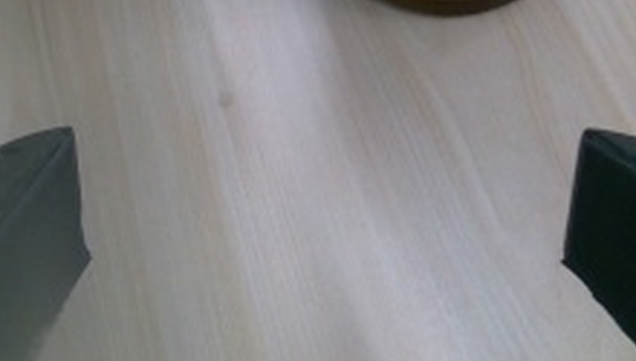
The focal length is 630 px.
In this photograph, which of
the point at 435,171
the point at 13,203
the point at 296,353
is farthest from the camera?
the point at 435,171

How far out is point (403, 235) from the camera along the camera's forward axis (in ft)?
0.74

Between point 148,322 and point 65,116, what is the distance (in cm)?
8.7

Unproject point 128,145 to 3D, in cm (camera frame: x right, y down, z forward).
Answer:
(-7.3, -1.3, 23.5)

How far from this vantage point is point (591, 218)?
0.10 m

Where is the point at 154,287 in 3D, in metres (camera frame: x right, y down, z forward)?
(-0.057, 0.037, 0.218)

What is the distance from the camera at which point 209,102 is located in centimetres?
24.1

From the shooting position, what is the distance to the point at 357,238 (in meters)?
0.23

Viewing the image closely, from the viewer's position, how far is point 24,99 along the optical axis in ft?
0.79

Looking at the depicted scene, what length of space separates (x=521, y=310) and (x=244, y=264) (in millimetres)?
94

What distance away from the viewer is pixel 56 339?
0.21m

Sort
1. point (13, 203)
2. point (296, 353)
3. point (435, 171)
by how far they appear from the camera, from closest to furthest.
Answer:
1. point (13, 203)
2. point (296, 353)
3. point (435, 171)

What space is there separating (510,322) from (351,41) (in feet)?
0.39

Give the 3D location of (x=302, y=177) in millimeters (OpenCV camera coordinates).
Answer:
(-6, -1, 232)

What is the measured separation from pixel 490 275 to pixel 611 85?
9.0cm

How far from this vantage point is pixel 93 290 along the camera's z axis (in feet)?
0.71

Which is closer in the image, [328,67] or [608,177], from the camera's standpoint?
[608,177]

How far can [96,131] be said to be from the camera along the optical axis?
236 millimetres

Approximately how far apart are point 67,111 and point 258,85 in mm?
76

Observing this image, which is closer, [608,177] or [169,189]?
[608,177]

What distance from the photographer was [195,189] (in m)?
0.23
